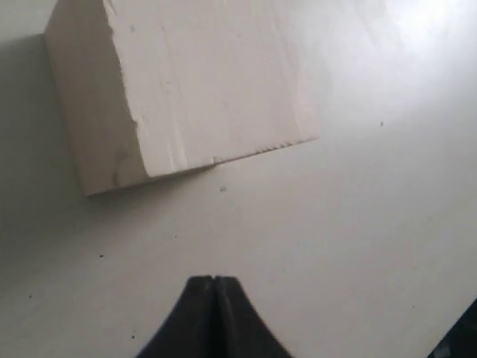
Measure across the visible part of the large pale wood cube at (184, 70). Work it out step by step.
Physical span ≈ 9.9 cm
Opposite edges: (62, 101), (287, 44)
Apparent span = sqrt((287 - 62)^2 + (101 - 44)^2) = 232 px
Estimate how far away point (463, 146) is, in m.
0.369
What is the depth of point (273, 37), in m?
0.168
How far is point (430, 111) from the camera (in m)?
0.351
